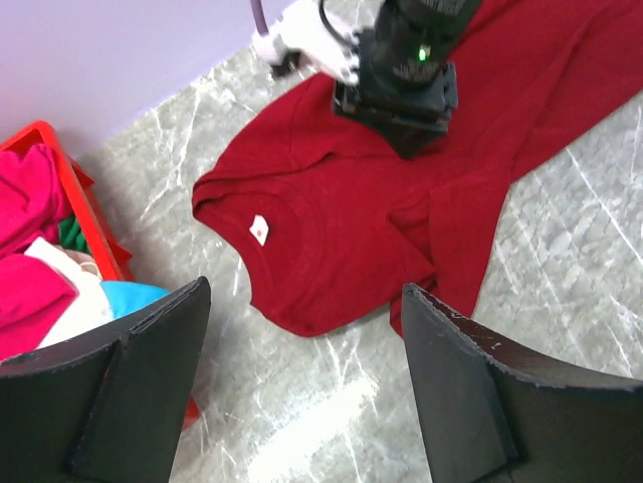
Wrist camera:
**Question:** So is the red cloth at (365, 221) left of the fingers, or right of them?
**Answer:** Right.

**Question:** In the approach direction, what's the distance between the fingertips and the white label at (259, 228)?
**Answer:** 206 mm.

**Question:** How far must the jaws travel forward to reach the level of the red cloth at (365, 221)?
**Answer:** 198 mm.

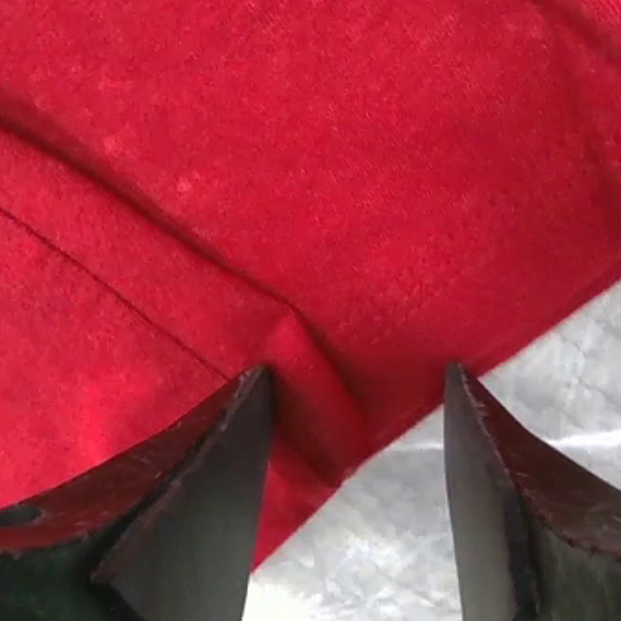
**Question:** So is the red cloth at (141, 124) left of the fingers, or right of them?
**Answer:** Left.

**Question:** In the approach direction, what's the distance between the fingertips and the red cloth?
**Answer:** 22 mm.

